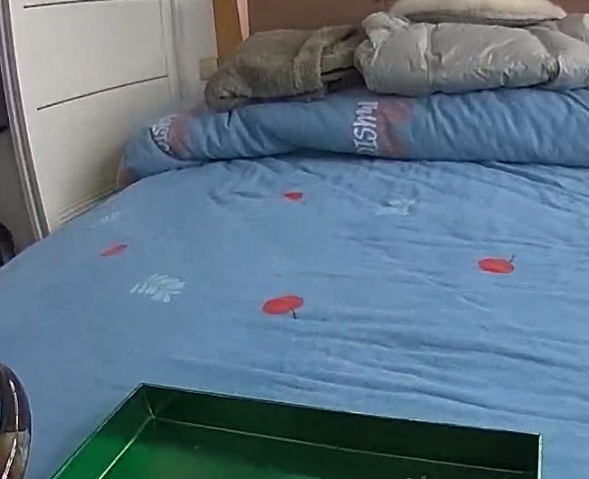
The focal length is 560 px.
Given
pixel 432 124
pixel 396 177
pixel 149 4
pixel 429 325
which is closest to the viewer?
pixel 429 325

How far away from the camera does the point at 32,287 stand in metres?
0.768

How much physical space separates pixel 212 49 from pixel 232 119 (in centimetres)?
70.8

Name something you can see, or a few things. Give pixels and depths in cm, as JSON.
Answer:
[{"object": "folded quilt", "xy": [447, 128], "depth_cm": 111.2}]

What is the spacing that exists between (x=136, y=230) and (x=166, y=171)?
18.15 inches

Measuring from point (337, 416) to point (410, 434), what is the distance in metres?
0.049

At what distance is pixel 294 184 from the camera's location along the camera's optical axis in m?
1.067

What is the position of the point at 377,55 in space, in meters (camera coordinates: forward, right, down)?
(1.144, 0.165, -0.399)

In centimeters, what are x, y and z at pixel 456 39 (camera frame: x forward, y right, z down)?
(111.1, 32.6, -44.2)

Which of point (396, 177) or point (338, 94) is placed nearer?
point (396, 177)

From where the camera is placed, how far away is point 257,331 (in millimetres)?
534

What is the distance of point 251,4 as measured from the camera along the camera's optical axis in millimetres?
1717

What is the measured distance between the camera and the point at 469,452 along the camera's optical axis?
32.0cm

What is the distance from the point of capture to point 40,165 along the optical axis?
56.04 inches

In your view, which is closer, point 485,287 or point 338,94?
point 485,287

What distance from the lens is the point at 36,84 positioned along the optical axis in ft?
4.551

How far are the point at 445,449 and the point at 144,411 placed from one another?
0.233 meters

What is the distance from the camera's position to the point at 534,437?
299 millimetres
